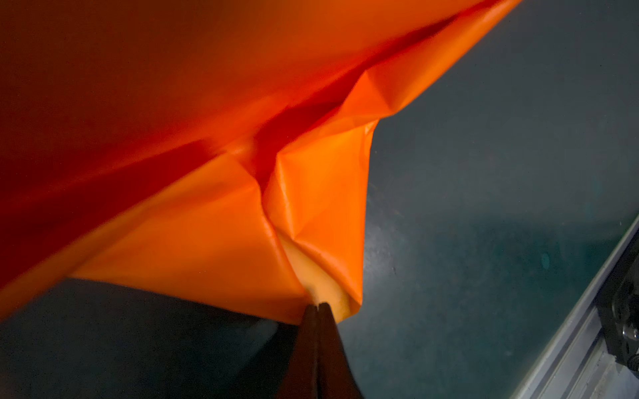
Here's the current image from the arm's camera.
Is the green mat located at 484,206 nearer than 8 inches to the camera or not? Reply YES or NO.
YES
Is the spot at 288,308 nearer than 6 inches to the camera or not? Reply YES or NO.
YES
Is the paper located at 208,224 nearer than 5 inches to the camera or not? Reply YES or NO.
YES
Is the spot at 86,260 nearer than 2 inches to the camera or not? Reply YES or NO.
NO
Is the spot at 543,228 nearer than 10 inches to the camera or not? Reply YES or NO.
YES
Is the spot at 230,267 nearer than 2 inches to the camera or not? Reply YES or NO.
NO
